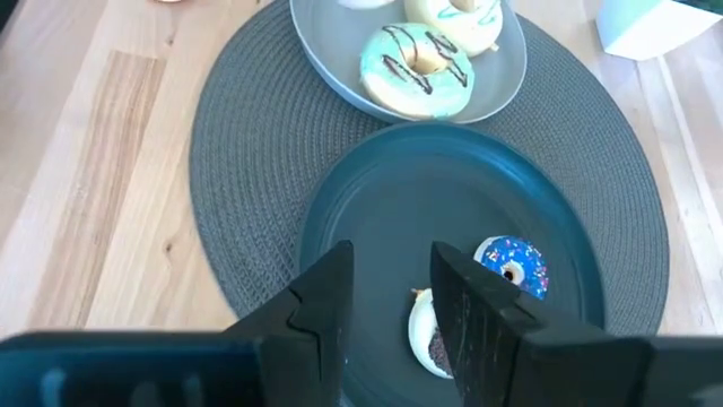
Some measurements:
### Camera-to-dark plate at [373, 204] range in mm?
238mm.

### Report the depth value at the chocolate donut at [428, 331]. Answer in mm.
204mm.

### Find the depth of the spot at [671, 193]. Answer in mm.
322mm.

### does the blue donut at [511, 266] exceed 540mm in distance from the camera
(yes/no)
No.

